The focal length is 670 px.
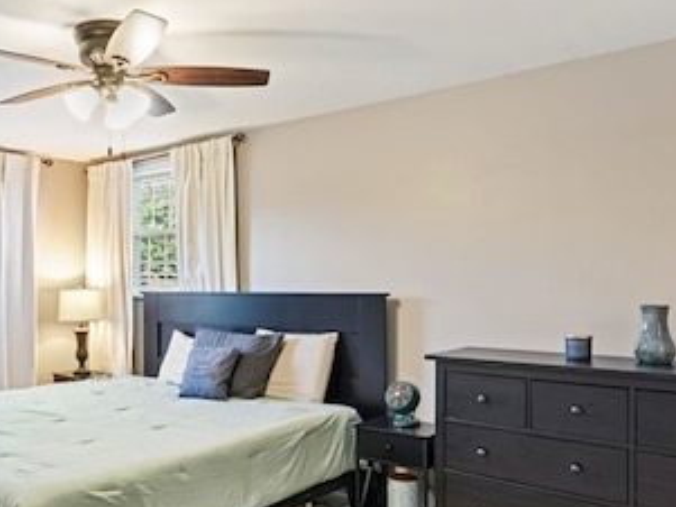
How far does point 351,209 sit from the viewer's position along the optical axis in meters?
4.31

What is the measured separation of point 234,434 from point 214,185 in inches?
88.7

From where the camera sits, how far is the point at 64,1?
2.50 metres

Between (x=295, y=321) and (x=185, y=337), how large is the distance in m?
0.87

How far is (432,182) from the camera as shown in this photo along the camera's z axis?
4017 millimetres

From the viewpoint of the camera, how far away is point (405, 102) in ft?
13.5

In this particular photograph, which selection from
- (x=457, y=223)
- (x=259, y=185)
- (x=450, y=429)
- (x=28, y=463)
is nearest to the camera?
(x=28, y=463)

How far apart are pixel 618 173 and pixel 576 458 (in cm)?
137

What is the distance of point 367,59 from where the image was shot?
3418mm

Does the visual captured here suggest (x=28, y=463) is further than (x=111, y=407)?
No

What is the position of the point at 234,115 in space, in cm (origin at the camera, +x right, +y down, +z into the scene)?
(-69, -89, 438)

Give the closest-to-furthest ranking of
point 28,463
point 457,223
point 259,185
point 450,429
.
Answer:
point 28,463
point 450,429
point 457,223
point 259,185

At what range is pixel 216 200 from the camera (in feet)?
15.8

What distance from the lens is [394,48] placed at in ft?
10.8

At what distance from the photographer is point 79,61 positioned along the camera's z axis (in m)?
3.00

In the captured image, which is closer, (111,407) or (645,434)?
(645,434)

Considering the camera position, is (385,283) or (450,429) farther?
(385,283)

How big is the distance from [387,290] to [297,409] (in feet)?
3.06

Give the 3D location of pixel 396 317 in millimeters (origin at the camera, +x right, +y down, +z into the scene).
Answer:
(324, 390, 4092)

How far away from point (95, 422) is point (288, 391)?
1.23 m

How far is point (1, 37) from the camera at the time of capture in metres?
2.79

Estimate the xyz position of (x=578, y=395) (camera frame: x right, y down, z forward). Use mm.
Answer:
(983, 607, 2985)

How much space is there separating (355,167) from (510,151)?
0.96 m
